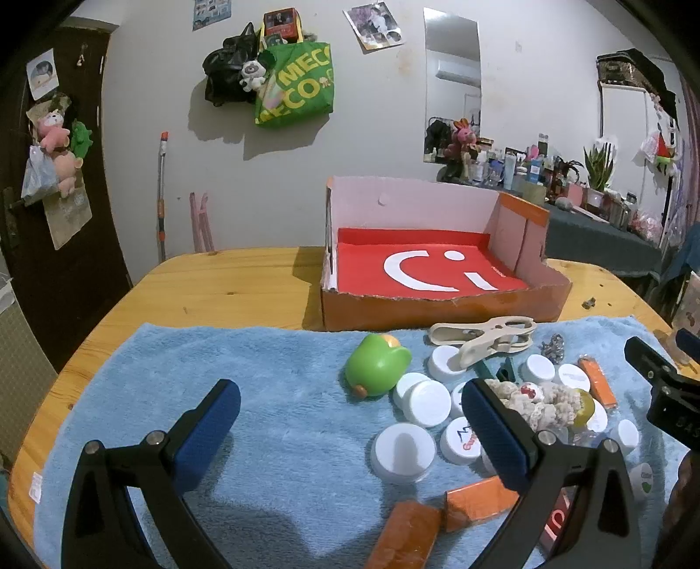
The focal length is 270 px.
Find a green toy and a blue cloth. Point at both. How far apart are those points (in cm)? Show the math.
Green toy: pixel (380, 360), depth ≈ 16.8 cm
Blue cloth: pixel (290, 493), depth ≈ 11.9 cm
Difference across the image ≈ 8.7 cm
Depth difference = 16.8 − 11.9 = 4.9 cm
Distance = √(difference across the image² + depth difference²) = √(8.7² + 4.9²) = 10.0 cm
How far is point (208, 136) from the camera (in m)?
1.025
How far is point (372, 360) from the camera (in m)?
0.168
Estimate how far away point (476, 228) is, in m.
0.383
